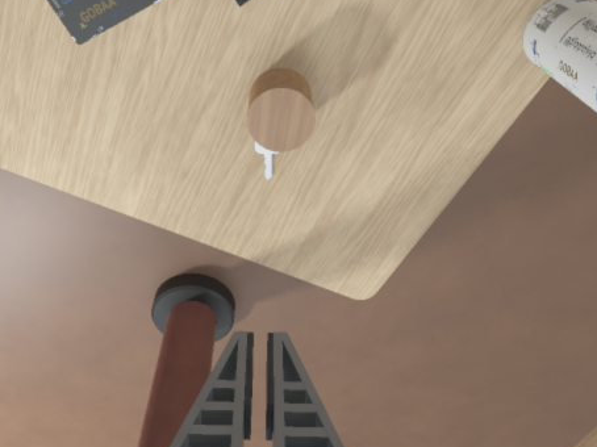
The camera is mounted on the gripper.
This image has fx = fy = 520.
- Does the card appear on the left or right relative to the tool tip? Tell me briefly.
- Left, judging by the image.
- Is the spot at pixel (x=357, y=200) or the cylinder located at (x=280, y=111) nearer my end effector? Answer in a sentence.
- The cylinder located at (x=280, y=111) is nearer.
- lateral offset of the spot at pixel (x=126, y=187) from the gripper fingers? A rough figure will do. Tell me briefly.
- Maybe 5 inches to the left.
